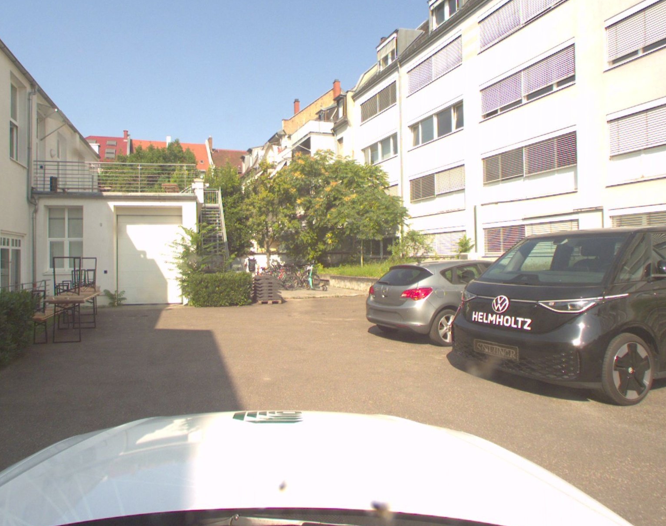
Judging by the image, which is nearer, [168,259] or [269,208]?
[168,259]

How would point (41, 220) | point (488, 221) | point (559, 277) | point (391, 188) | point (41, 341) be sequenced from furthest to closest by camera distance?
point (391, 188)
point (488, 221)
point (41, 220)
point (41, 341)
point (559, 277)

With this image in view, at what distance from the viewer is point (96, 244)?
1378cm

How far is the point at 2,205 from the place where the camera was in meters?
10.9

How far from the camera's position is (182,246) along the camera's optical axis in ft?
50.7

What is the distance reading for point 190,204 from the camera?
14905 mm

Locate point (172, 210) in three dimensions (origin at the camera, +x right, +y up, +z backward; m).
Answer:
(-6.18, 2.01, -15.28)

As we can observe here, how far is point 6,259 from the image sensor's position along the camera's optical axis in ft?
37.8

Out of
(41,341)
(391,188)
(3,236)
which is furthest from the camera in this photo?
(391,188)

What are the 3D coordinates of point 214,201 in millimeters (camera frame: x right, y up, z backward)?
(-7755, 3908, -26252)

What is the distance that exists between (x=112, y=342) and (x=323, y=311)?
21.4 feet

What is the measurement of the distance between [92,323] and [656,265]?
394 inches

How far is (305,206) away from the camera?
23.2 m

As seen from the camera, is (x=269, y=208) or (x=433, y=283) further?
(x=269, y=208)

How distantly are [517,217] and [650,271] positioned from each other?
13734mm

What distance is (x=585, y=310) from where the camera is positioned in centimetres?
478

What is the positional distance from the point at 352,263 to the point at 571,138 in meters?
11.4

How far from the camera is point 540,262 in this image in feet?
19.1

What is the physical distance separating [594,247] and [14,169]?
1489cm

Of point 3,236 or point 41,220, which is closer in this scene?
point 3,236

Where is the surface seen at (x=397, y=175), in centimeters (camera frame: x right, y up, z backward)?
(353, 509, -2568)

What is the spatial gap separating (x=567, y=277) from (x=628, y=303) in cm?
64

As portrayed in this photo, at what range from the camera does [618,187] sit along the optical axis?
595 inches
